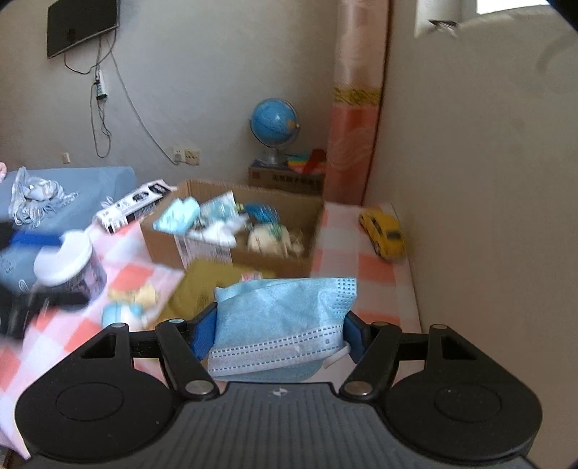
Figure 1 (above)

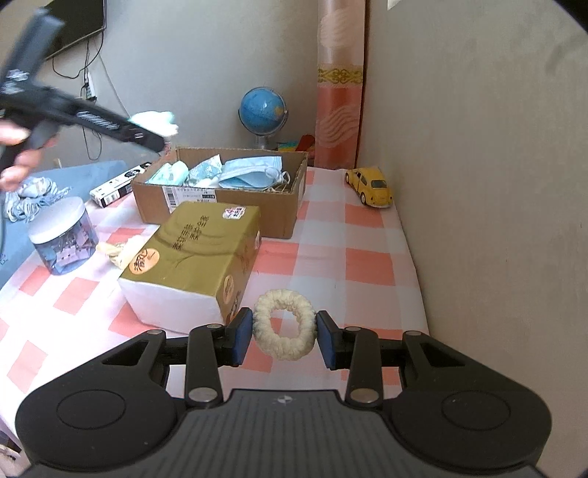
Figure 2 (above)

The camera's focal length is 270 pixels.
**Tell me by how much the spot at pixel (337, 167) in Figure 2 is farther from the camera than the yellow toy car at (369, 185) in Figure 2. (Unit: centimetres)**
51 cm

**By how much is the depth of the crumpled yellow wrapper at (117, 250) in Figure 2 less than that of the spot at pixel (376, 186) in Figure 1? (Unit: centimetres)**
45 cm

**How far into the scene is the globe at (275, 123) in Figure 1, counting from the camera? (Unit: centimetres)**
100 cm

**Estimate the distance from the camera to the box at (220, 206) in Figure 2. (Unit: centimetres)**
28 cm

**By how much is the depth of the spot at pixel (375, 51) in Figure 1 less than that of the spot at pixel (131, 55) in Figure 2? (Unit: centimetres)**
41 cm

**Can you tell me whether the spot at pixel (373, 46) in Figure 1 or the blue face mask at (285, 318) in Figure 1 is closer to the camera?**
the blue face mask at (285, 318) in Figure 1

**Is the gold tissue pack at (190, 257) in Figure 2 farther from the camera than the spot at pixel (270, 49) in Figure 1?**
no

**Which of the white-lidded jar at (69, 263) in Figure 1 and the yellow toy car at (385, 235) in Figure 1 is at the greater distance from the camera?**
the yellow toy car

